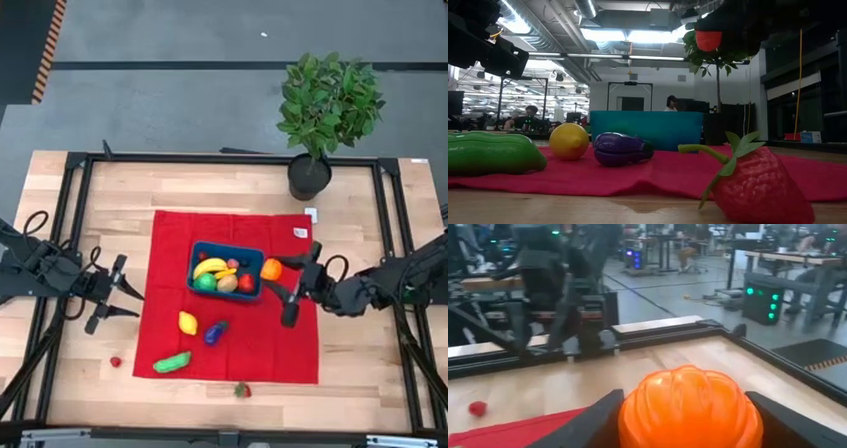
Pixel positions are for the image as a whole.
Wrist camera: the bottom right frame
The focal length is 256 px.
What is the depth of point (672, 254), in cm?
510.9
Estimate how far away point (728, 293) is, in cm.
419.4
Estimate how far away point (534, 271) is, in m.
0.36
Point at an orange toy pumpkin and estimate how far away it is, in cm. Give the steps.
Position in the image: (690, 433)
Opposite edges: (619, 436), (762, 436)
Apparent size = 762 − 619 = 143 px
True size ≈ 4.7 cm
Depth = focal length × true size ÷ apparent size = 256 × 4.7 ÷ 143 = 8.4 cm
